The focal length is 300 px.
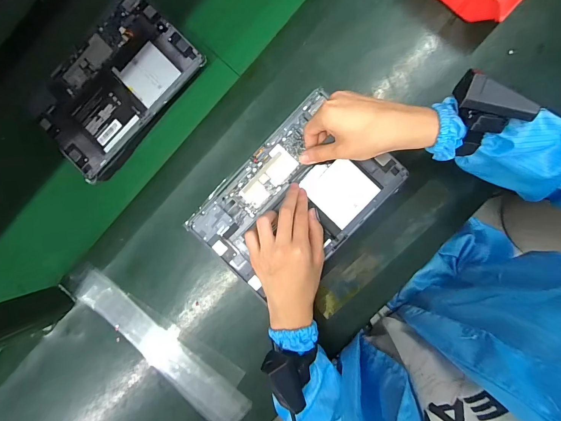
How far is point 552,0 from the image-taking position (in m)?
0.382

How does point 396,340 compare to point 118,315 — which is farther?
point 118,315

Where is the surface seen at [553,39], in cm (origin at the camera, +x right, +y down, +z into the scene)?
(38.2, -24.0, 39.3)

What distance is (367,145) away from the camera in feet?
1.030

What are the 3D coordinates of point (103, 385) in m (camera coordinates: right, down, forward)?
(-0.295, 0.291, 0.533)

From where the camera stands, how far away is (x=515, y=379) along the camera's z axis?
22.2 cm

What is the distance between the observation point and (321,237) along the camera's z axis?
374mm

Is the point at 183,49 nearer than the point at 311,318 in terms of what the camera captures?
No

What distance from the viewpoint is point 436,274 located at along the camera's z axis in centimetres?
48.4

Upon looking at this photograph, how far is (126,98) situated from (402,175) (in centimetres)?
41.5

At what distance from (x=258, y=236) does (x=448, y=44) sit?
15.15 inches

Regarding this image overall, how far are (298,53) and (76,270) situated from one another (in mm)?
488

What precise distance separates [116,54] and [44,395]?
1.930 ft

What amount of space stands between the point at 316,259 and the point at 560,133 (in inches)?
10.90

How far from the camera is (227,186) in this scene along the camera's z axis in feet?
1.332

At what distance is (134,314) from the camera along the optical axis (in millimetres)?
500

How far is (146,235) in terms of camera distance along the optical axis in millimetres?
481

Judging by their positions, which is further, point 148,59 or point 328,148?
point 148,59

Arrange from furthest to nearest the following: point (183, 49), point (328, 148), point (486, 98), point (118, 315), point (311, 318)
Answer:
point (118, 315) > point (183, 49) > point (311, 318) > point (328, 148) > point (486, 98)

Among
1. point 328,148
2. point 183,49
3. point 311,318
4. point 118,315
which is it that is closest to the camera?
point 328,148

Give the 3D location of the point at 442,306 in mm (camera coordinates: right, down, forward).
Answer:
(198, 116, 364)

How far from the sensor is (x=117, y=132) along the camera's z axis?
1.516ft

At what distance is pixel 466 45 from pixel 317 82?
0.217m
